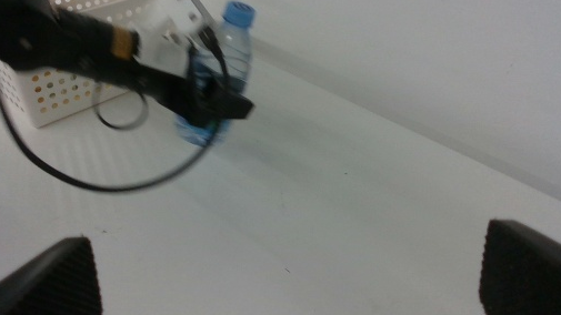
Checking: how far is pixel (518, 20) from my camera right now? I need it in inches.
23.4 in

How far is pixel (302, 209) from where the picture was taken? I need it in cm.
56.8 cm

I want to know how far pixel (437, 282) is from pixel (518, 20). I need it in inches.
12.6 in

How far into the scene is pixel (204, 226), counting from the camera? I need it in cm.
53.4 cm

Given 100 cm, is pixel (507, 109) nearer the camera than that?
Yes

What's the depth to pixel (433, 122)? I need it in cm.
72.9 cm

